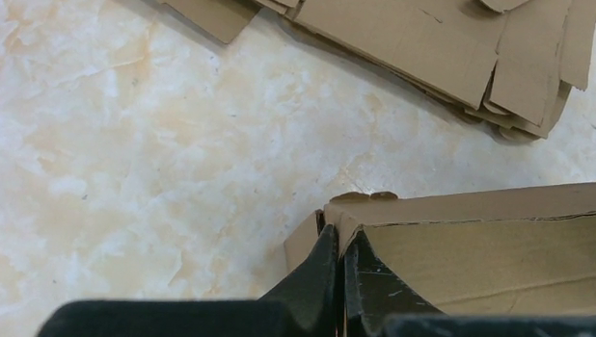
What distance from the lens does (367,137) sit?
0.372 m

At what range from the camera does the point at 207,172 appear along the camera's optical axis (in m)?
0.350

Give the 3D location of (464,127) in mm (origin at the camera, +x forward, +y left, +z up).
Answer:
(386, -160, 39)

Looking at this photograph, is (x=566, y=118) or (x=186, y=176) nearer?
(x=186, y=176)

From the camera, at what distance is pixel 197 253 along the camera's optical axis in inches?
13.12

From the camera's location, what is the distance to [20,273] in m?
0.318

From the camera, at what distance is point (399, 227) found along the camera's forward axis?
0.157 m

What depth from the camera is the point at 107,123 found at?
0.352m

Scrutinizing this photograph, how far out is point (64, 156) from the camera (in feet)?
1.123

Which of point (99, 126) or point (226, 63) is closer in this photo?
point (99, 126)

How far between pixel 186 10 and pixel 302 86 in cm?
11.4

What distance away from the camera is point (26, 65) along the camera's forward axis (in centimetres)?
35.7

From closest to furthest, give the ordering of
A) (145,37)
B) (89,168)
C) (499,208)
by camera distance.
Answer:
1. (499,208)
2. (89,168)
3. (145,37)

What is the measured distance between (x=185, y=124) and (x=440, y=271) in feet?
0.851

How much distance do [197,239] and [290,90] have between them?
15.0 centimetres

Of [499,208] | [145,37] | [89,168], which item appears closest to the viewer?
[499,208]

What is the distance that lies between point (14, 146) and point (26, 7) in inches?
4.73

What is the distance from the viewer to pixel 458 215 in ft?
0.554

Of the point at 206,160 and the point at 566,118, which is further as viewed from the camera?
the point at 566,118

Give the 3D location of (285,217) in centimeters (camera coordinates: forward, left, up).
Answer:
(34.7, 0.9, -4.0)

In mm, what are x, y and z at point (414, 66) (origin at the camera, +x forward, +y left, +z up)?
(359, -102, 89)

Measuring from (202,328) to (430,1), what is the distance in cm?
41.1

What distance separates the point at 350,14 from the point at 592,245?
27.1 centimetres
